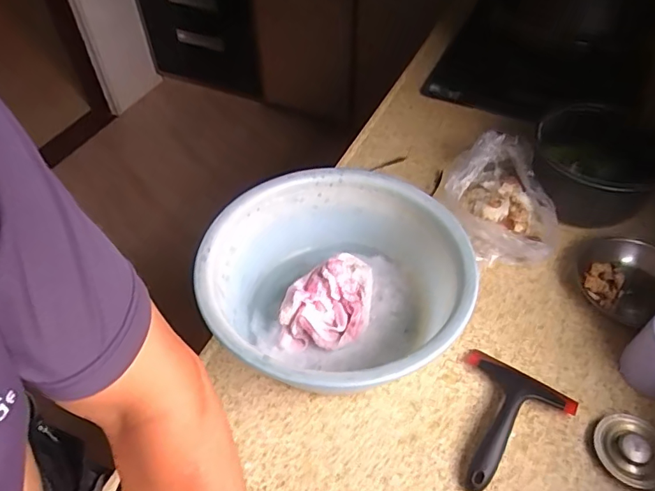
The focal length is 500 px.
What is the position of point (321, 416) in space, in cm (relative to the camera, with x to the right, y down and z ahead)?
(-0.7, 20.5, 58.8)

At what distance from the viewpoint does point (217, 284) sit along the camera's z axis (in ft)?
2.019

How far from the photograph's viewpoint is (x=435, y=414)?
1.938 ft

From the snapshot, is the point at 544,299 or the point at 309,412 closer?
the point at 309,412

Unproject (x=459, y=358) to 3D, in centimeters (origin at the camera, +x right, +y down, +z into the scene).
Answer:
(17.1, 14.7, 63.7)

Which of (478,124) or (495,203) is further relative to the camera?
(478,124)

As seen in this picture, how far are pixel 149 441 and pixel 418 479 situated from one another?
34.8 cm

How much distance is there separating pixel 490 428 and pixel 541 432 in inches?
2.46

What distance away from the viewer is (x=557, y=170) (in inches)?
28.81

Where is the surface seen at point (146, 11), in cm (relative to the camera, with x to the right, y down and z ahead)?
(-78.2, -100.9, 225.6)

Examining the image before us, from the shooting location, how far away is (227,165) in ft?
6.267

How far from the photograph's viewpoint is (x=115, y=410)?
30.0 centimetres

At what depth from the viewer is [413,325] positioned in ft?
2.170

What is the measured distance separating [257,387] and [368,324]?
16.3 centimetres

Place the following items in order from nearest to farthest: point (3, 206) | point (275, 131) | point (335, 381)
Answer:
point (3, 206), point (335, 381), point (275, 131)

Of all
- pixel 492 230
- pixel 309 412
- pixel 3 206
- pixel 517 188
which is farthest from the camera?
pixel 517 188

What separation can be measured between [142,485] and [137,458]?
0.82 inches

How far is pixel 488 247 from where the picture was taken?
729mm

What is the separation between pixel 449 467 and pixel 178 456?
14.02 inches

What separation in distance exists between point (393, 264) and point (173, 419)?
0.468 m

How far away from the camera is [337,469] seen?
21.70 inches

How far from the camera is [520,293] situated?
708 mm
